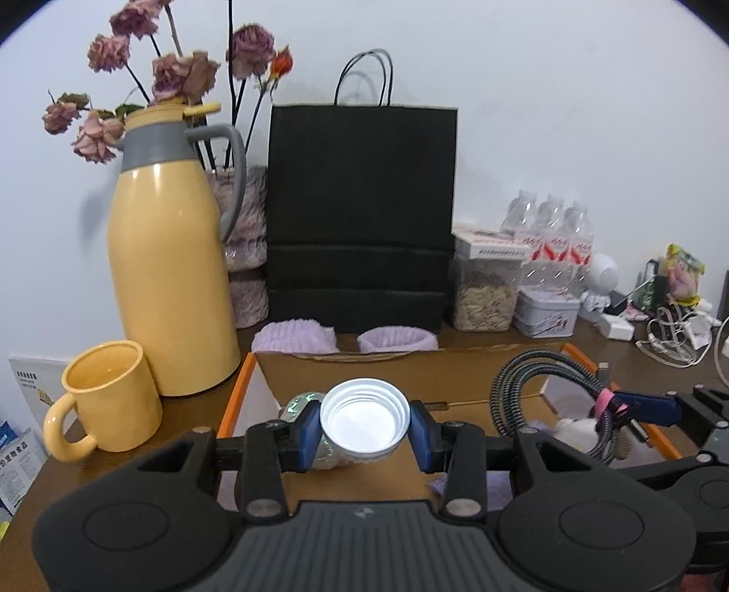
Q: Distance of the spot at pixel 190,388 from camera < 24 cm? (Y/N)
A: N
Q: Judging from the image, how far is the spot at pixel 350,47 from the spot at pixel 441,354? [cm]
A: Somewhere around 49.3 cm.
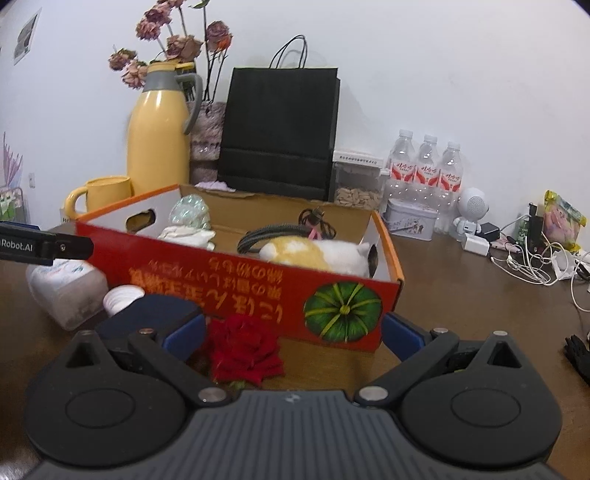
Q: Distance of the spot at pixel 63,186 from camera < 42 cm? (Y/N)
A: N
Q: Judging from the image, how far is the spot at pixel 424,313 from the spot at pixel 330,275? [cm]
A: Somewhere around 15.6 cm.
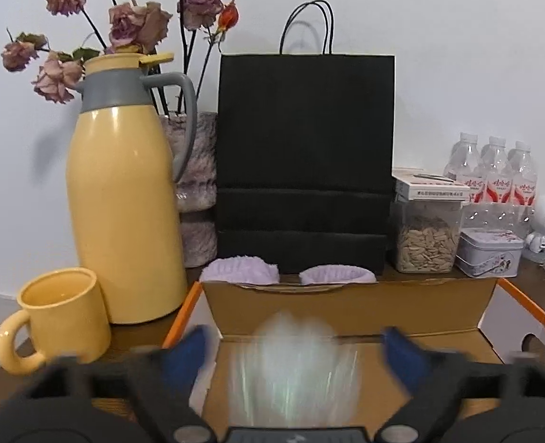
Q: Distance of the spot at pixel 332,106 from camera < 100 cm? (Y/N)
A: Y
Q: Judging from the image, how far is the spot at pixel 111,250 from the spot at pixel 127,150? [cm]
A: Somewhere around 10.9 cm.
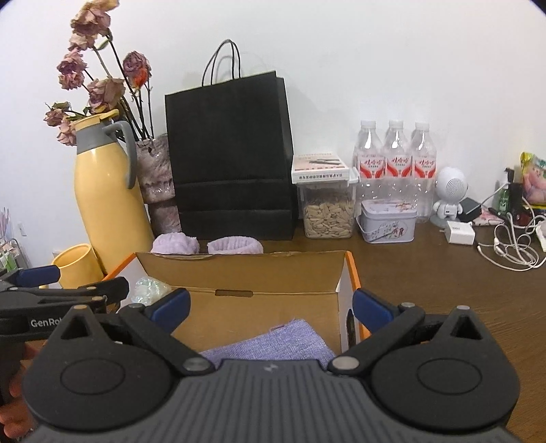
Q: Distance of the spot at pixel 455,144 from camera < 90 cm? (Y/N)
A: Y
Q: Judging from the image, how far is the spot at pixel 454,213 from the spot at pixel 455,144? [cm]
A: Somewhere around 16.1 cm.
